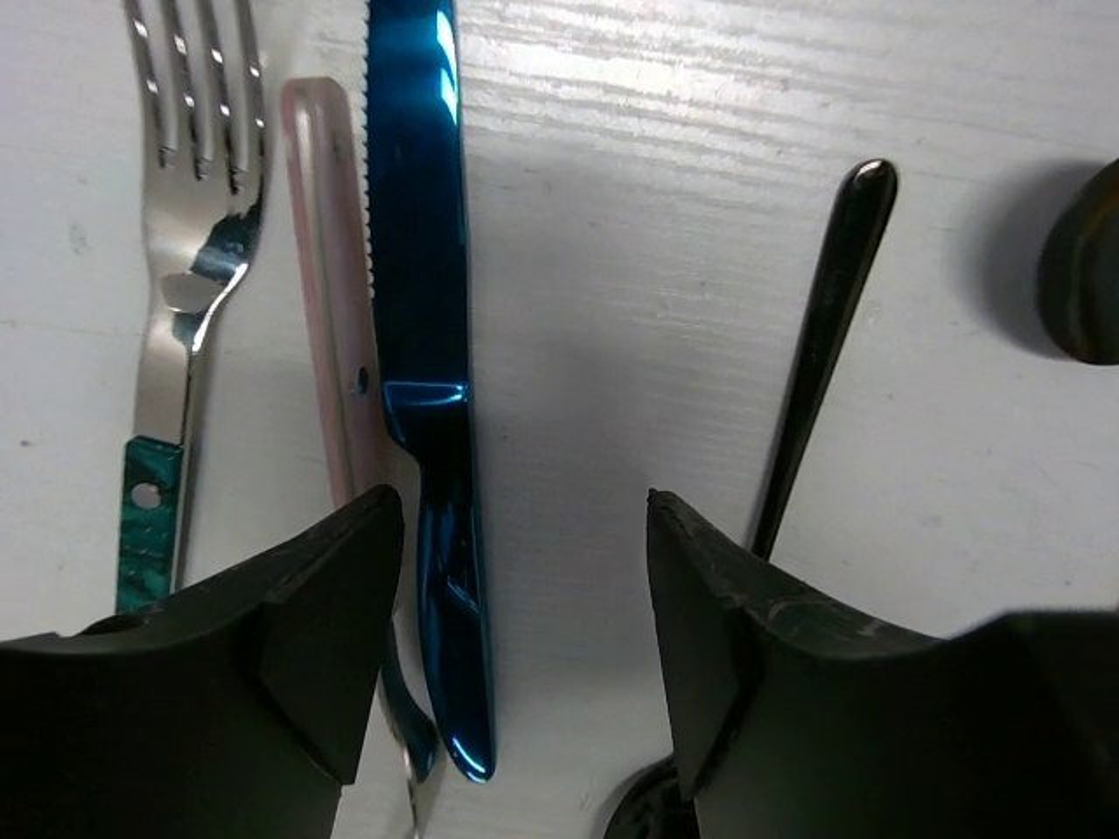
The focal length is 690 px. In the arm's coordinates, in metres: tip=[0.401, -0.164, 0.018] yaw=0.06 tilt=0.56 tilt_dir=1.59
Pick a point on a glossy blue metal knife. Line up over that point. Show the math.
Glossy blue metal knife: pixel (413, 135)
Where the gripper would land: (522, 482)
Error right in the image ~ -0.021 m
Error up in the image ~ 0.074 m
Image right, in the arm's axes = (cos(yaw), sin(yaw)) = (cos(0.06), sin(0.06)) = (0.998, 0.060)
Image up, in the arm's axes = (-sin(yaw), cos(yaw)) = (-0.060, 0.998)
Move = error right * image right + error up * image up = -0.021 * (0.998, 0.060) + 0.074 * (-0.060, 0.998) = (-0.025, 0.073) m
New position = tip + move = (0.401, -0.164) + (-0.025, 0.073) = (0.376, -0.091) m
Length of the move = sqrt((-0.025)**2 + 0.073**2) = 0.077 m
Lined up before the move (within 0.02 m)? 0.077 >= 0.02, so no
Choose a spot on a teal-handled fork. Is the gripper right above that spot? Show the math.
Teal-handled fork: pixel (200, 97)
Where the gripper would land: (522, 482)
Error right in the image ~ -0.061 m
Error up in the image ~ 0.082 m
Image right, in the arm's axes = (cos(yaw), sin(yaw)) = (cos(0.06), sin(0.06)) = (0.998, 0.060)
Image up, in the arm's axes = (-sin(yaw), cos(yaw)) = (-0.060, 0.998)
Move = error right * image right + error up * image up = -0.061 * (0.998, 0.060) + 0.082 * (-0.060, 0.998) = (-0.066, 0.078) m
New position = tip + move = (0.401, -0.164) + (-0.066, 0.078) = (0.335, -0.086) m
Length of the move = sqrt((-0.066)**2 + 0.078**2) = 0.102 m
Lined up (within 0.02 m)? 0.102 >= 0.02, so no
